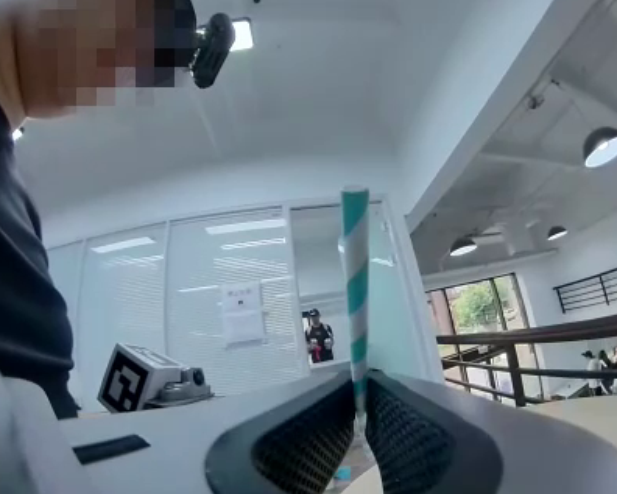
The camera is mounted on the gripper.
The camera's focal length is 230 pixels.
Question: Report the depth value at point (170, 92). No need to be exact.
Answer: That's 212 centimetres.

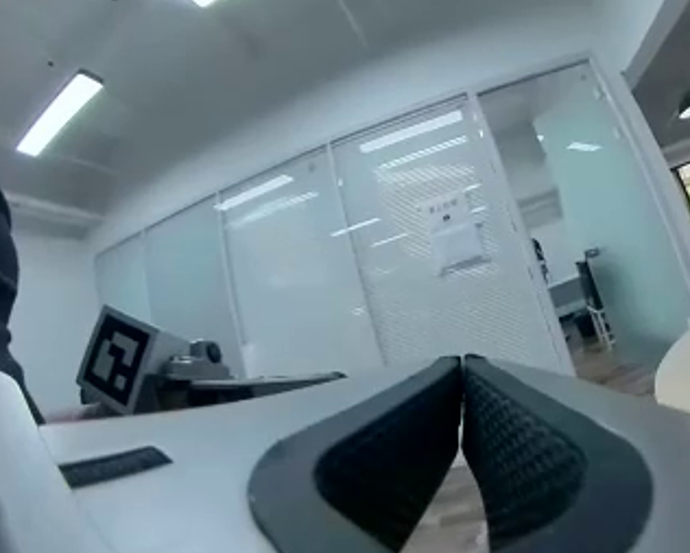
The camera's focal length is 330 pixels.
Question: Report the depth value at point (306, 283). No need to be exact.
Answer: That's 248 centimetres.

